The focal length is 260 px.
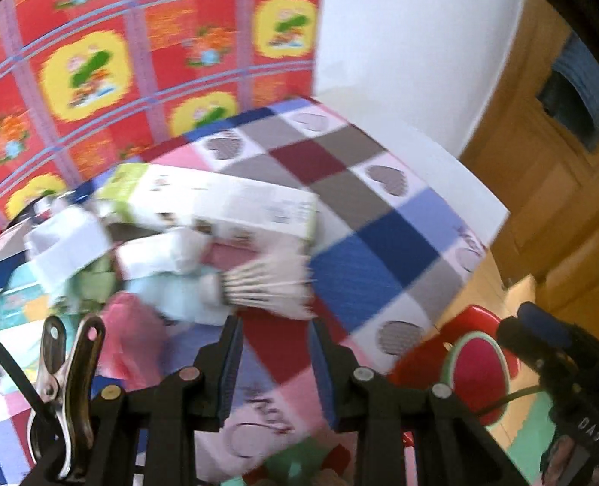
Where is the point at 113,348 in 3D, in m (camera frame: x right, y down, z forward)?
(-0.105, 0.060, 0.113)

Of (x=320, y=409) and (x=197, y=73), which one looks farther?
(x=197, y=73)

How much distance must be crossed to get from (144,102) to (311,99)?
28.6 cm

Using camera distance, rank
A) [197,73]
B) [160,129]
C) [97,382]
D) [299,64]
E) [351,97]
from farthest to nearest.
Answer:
[351,97] → [299,64] → [160,129] → [197,73] → [97,382]

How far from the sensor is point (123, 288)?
0.568 ft

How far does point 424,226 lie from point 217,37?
1.198 ft

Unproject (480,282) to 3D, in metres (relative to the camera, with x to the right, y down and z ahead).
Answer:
(0.999, 0.198, 1.183)

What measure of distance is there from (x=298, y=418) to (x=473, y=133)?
179.6cm

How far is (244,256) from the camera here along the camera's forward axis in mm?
242

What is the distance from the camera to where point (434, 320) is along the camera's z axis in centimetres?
22.7

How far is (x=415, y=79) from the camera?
1.994ft

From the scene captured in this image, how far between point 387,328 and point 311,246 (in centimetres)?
10.5

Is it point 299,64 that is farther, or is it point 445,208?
point 299,64

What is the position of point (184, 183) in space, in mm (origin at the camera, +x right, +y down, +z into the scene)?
(-105, -56, 223)

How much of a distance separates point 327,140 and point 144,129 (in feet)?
0.872

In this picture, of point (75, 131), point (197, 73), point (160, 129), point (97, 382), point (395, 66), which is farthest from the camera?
point (395, 66)

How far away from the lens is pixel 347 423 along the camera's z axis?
64mm

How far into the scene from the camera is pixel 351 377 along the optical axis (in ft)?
0.248

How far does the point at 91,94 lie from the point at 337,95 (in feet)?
1.394

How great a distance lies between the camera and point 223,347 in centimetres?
9.2

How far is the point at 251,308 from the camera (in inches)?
8.45

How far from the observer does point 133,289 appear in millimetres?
179

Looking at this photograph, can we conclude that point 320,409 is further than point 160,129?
No
